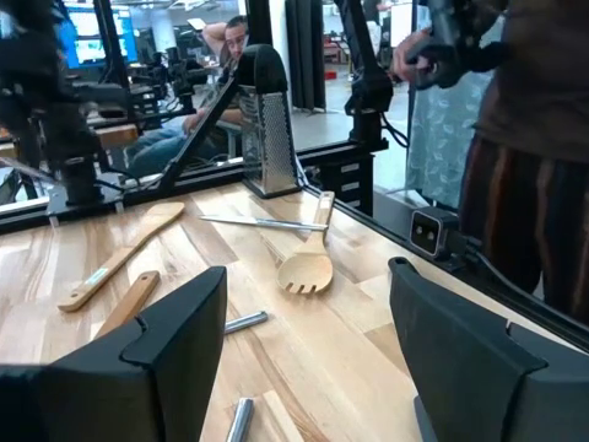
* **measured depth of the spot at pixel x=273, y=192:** 70.6 cm
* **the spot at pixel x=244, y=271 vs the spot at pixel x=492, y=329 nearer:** The spot at pixel x=492, y=329
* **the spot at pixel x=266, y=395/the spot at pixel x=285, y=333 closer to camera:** The spot at pixel x=266, y=395
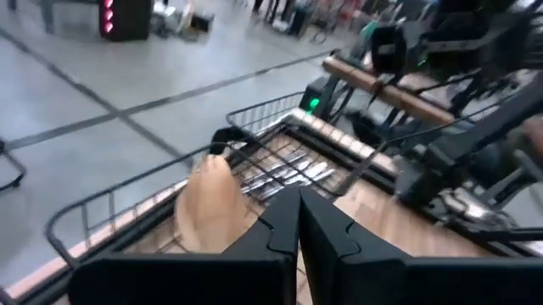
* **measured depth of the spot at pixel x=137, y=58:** 276.1 cm
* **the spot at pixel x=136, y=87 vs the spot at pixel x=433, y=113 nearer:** The spot at pixel x=433, y=113
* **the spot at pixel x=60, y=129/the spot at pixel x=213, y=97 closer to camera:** The spot at pixel x=60, y=129
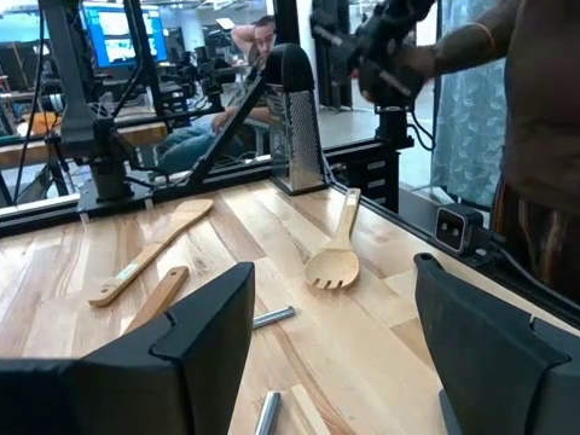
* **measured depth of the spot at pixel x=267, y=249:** 52.5 cm
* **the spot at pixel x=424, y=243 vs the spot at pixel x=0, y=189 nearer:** The spot at pixel x=424, y=243
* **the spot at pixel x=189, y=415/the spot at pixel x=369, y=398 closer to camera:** The spot at pixel x=189, y=415
